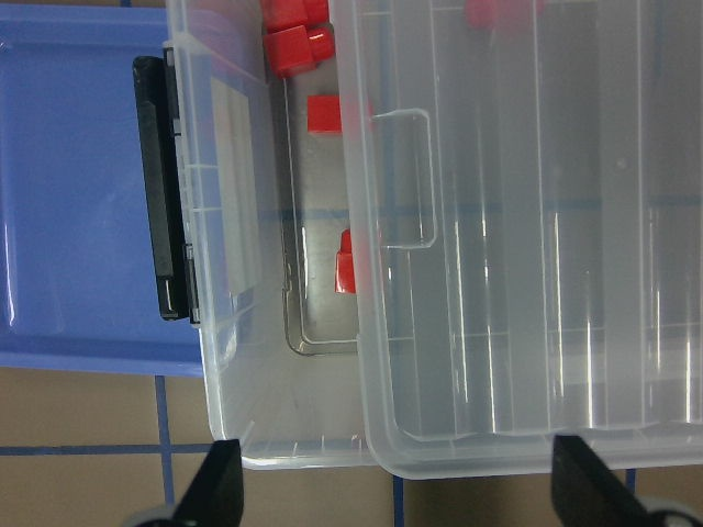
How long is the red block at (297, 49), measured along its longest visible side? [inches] 2.3 in
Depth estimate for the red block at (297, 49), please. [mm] 431 mm
